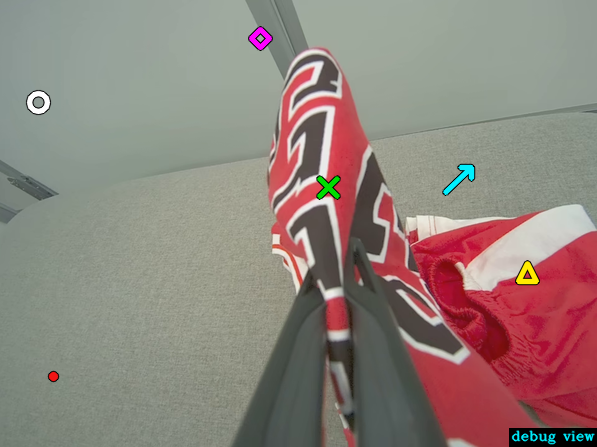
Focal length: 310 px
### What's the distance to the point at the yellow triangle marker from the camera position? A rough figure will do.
21 centimetres.

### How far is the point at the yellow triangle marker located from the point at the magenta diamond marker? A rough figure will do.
57 centimetres.

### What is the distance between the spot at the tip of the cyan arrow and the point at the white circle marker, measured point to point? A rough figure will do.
93 centimetres.

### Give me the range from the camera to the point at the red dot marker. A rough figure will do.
36 centimetres.

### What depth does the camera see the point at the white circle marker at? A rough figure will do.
74 centimetres.

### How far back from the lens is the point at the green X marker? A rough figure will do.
9 centimetres.

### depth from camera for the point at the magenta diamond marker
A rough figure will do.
56 centimetres.

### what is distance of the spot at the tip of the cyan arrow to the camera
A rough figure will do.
31 centimetres.

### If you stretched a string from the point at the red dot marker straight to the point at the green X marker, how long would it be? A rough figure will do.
44 centimetres.

